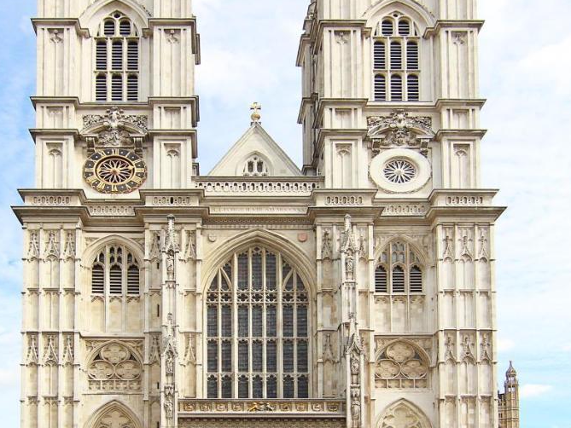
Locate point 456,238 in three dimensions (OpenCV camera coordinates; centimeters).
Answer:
(746, 106, 5600)

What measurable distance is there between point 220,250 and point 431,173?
33.5 feet

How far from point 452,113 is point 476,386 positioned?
12.6 metres

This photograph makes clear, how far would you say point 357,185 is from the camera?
57.0 meters

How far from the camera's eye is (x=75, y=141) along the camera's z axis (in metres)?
57.6

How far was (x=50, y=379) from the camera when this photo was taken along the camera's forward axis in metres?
53.9

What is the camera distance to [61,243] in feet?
181

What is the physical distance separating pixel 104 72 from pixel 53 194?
7023mm

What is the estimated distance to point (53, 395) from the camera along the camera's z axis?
53662 millimetres

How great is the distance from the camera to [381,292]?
56.9 meters

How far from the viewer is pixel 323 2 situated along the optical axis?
59.3 m

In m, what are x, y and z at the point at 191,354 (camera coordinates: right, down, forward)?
(-4.01, 6.00, 54.59)

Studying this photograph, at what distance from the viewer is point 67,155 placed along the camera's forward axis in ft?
186

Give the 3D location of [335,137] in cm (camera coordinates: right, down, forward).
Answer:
(226, -343, 5748)

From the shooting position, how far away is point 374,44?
59.9 metres

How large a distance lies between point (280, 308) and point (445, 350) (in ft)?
24.4

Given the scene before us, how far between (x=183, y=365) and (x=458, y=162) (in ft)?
50.6

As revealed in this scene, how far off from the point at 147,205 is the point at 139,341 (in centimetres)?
596
